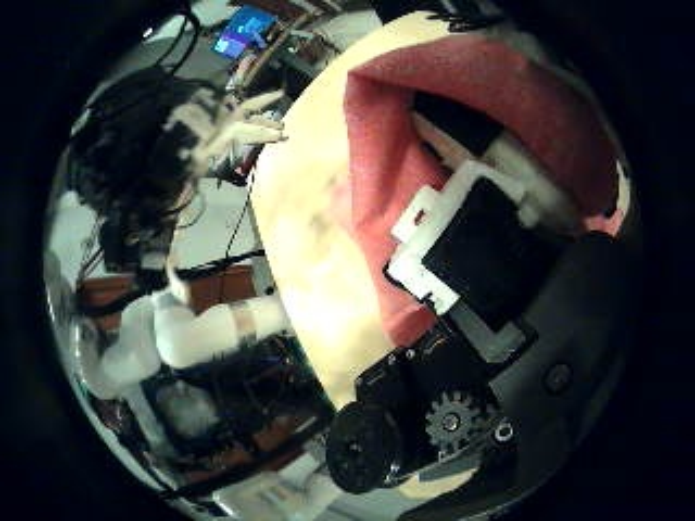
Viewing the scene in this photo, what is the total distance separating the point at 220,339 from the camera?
0.783 feet

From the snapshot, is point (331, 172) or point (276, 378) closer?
point (331, 172)

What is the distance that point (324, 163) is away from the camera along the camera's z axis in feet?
0.837

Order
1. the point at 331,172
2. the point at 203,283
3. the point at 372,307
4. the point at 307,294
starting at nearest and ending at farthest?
the point at 372,307 → the point at 331,172 → the point at 307,294 → the point at 203,283

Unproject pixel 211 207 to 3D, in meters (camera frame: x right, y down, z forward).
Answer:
(-1.500, -0.561, 1.526)

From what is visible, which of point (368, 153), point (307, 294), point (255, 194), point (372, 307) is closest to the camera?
point (368, 153)

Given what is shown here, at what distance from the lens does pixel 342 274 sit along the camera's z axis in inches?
9.62

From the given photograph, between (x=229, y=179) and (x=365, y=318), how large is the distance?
1.364 m

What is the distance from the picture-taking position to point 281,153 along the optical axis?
0.338m

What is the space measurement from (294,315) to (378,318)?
19.8 cm

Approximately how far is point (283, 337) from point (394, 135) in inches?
21.38

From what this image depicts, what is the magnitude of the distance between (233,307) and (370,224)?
311 mm

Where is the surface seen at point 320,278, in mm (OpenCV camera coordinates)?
(-37, 39, 274)

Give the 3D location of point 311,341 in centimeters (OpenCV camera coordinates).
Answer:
(-6.1, 17.2, 30.2)

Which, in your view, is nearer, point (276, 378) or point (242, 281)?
point (276, 378)

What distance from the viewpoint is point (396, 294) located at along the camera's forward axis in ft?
0.580

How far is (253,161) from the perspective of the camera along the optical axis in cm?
101.7

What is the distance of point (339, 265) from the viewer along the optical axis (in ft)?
0.809

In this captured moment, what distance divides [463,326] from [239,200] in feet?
7.811

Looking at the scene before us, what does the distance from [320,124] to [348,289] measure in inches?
12.00

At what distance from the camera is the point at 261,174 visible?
39.8 cm

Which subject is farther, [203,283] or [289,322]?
[203,283]

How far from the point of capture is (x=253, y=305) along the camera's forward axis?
1.046 feet
